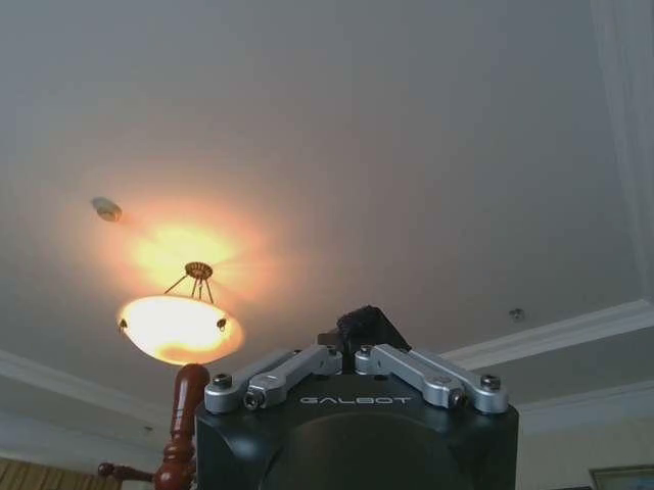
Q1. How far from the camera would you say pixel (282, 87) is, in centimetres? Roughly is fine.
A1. 132 cm

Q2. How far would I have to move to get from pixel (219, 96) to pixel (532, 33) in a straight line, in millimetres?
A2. 1003 mm

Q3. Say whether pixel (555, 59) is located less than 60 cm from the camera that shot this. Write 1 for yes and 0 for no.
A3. 0

